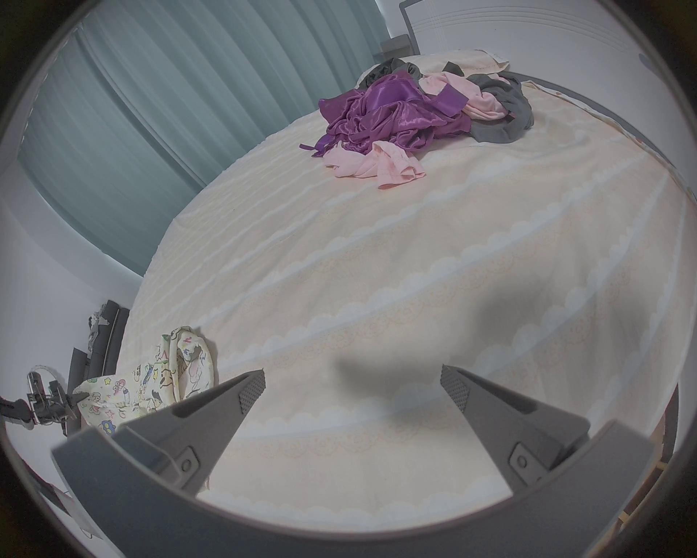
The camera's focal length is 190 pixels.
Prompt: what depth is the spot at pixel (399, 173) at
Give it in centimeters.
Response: Approximately 20.3 centimeters.

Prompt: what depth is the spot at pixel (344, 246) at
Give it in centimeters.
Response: Approximately 19.6 centimeters.

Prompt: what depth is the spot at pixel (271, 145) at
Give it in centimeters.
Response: Approximately 67.3 centimeters.

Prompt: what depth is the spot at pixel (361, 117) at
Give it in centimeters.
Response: Approximately 25.0 centimeters.

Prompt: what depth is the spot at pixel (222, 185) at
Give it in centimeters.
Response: Approximately 67.0 centimeters.

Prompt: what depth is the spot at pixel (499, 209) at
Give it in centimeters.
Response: Approximately 14.3 centimeters.

